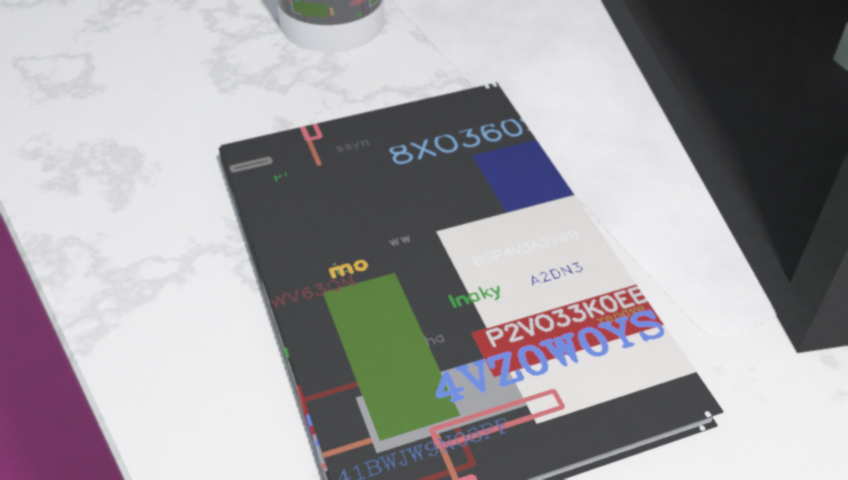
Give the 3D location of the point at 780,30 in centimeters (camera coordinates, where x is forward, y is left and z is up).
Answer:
(43.2, -16.4, 9.6)

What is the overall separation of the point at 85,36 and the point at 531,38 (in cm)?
21.7

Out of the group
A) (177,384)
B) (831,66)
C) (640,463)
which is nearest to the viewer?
(640,463)

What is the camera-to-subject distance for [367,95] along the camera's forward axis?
426 mm

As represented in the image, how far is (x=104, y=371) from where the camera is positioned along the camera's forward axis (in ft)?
1.054

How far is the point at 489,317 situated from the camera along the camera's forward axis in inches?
12.82

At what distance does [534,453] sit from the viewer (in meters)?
0.289

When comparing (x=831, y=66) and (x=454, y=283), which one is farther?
(x=831, y=66)

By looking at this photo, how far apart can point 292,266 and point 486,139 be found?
0.337 ft

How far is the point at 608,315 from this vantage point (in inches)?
12.85

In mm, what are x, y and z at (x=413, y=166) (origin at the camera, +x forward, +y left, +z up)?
(379, 4, 30)

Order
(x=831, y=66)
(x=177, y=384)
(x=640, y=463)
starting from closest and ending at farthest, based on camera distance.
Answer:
1. (x=640, y=463)
2. (x=177, y=384)
3. (x=831, y=66)

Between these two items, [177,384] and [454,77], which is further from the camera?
[454,77]

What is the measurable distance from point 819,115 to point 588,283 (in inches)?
5.34

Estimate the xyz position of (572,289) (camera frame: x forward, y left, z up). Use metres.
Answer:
(0.334, -0.053, -0.018)

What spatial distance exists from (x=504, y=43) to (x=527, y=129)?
0.076 metres

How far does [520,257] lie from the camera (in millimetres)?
345

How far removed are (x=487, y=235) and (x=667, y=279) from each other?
0.069 meters

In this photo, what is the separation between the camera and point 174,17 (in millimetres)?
469

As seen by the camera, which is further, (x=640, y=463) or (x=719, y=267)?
(x=719, y=267)

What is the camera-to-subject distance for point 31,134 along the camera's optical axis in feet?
1.335

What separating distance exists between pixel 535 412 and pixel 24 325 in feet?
3.471

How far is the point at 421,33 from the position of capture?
0.460 meters
